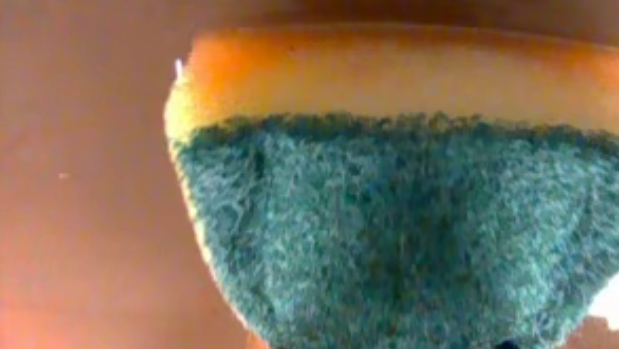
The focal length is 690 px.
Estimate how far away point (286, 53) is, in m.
0.075
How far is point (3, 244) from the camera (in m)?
0.108
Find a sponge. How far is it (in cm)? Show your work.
Location: (427, 168)
Opposite edges: (212, 270), (617, 270)
Apparent size = 617 − 212 = 405 px
Physical size ≈ 4.5 cm
Depth = focal length × physical size / apparent size = 690 × 4.5 / 405 = 7.7 cm
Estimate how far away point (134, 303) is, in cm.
11.4
